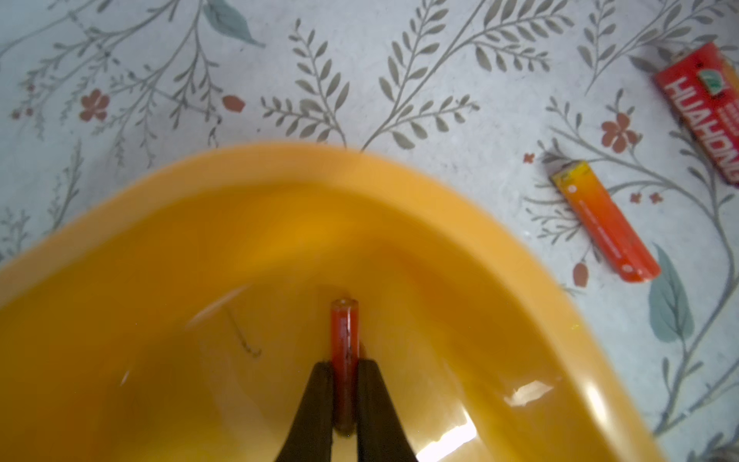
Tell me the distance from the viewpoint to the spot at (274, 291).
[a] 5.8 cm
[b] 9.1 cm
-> b
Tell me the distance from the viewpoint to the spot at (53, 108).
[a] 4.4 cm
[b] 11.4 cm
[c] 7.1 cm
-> b
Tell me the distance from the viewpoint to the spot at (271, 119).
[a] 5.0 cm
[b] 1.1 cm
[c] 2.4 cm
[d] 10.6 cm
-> d
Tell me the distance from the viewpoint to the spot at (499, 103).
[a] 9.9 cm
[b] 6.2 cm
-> a
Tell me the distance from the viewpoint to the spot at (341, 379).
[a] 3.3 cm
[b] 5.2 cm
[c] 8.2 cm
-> c
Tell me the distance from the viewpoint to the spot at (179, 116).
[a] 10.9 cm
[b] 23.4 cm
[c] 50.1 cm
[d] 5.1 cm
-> a
